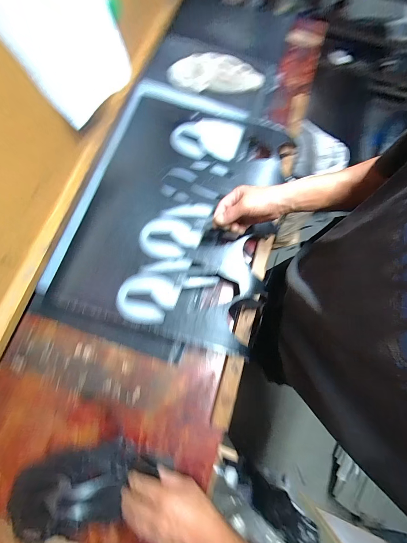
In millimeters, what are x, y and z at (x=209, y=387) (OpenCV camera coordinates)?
(12, 232, 491)

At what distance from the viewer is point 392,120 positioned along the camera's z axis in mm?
1767

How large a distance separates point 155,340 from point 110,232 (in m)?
0.263

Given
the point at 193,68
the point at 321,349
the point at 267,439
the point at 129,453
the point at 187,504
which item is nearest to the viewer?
the point at 321,349

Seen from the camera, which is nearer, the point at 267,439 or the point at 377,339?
the point at 377,339

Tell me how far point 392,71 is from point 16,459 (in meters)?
2.588

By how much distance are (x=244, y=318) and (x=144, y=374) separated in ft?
0.771

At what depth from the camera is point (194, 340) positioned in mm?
486

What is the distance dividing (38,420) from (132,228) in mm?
423

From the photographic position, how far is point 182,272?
52.1 cm

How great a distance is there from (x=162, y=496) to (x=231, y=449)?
0.962 ft

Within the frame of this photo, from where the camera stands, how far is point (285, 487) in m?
1.148

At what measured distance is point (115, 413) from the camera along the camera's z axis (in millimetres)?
474

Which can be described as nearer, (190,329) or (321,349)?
(321,349)

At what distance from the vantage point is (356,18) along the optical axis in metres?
1.629

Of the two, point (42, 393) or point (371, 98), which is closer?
point (42, 393)

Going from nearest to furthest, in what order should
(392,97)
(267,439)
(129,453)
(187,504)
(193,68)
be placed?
1. (187,504)
2. (129,453)
3. (193,68)
4. (267,439)
5. (392,97)

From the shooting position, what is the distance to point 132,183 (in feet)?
1.895

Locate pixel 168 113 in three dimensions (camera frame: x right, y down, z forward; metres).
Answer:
(-0.093, -0.418, 0.649)

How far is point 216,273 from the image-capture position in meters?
0.526

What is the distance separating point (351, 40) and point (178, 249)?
219.2cm

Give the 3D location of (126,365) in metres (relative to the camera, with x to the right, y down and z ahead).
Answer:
(-0.158, 0.191, 0.499)

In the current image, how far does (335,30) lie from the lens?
164.6 centimetres
